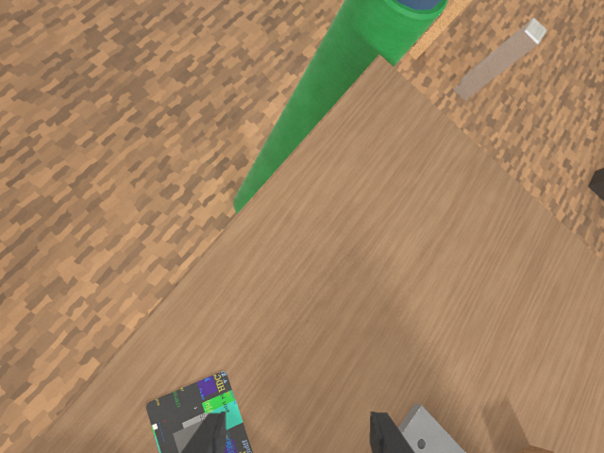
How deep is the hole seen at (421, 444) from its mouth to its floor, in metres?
0.004
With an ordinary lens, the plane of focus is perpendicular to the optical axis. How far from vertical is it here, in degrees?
67
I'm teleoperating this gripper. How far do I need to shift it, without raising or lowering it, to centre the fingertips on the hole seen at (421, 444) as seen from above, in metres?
0.146
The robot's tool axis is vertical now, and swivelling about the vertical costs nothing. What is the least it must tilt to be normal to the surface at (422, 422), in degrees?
0
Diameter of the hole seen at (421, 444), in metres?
0.007
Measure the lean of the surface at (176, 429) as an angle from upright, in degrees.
90
